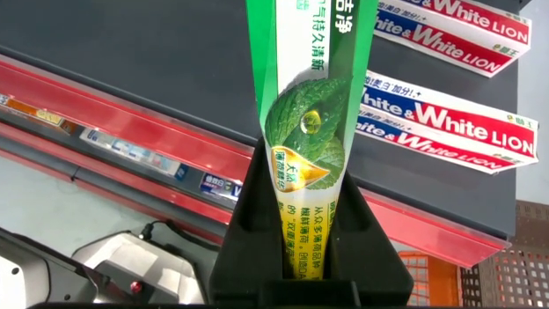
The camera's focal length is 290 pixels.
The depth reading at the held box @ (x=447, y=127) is 202mm.
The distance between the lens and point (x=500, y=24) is 245mm.
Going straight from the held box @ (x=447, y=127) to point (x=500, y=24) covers 124mm.
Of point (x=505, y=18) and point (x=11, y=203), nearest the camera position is point (x=505, y=18).
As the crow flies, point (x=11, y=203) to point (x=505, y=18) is 1424mm.
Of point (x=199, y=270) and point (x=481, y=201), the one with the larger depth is point (x=199, y=270).
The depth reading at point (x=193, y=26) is 280mm.
